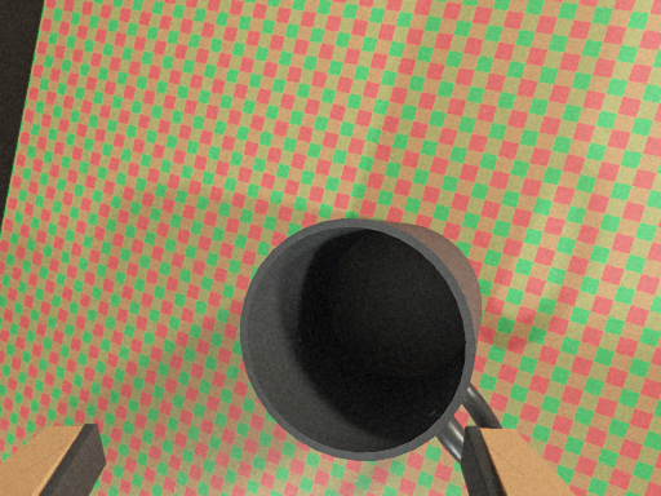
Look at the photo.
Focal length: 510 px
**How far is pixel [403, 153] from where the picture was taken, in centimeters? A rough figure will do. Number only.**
27

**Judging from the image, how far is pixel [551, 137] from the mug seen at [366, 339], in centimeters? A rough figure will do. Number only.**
14

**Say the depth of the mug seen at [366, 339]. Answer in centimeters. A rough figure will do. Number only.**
27

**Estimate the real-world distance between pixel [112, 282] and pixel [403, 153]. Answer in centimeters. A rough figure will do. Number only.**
20

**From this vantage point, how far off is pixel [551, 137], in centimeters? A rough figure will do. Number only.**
25

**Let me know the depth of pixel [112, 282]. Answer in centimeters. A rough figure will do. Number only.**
33

